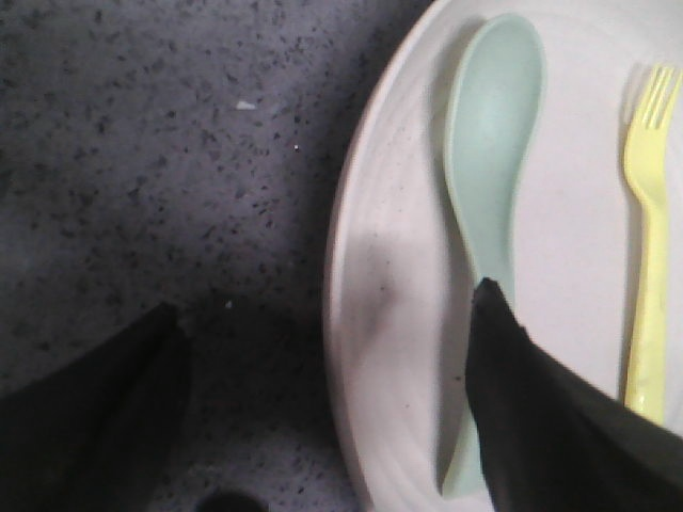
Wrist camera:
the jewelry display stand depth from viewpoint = Not visible.
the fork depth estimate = 22.1 cm.
